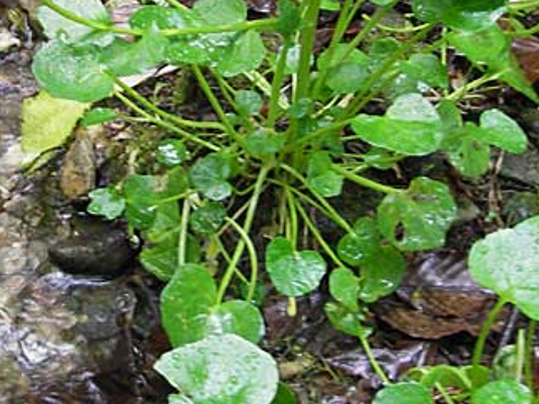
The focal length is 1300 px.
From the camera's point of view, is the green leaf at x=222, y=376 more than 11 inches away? yes
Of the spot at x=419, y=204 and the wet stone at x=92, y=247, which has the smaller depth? spot at x=419, y=204
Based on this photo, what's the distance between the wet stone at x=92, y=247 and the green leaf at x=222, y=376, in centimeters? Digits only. 18
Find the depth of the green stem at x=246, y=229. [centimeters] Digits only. 55
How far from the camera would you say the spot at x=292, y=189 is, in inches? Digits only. 23
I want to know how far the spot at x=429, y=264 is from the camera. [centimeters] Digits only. 57
